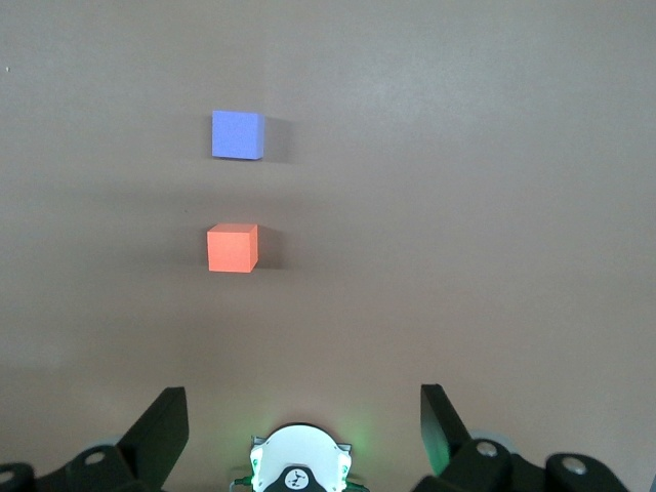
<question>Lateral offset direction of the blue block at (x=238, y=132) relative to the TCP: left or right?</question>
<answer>Left, as far as I can tell.</answer>
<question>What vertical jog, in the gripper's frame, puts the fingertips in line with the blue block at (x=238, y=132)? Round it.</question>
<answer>The gripper should go 17 cm up.</answer>
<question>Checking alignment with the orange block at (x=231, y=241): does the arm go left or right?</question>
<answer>Looks like left.</answer>
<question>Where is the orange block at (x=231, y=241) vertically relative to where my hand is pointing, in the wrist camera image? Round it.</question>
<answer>A correction of 2 cm up.</answer>
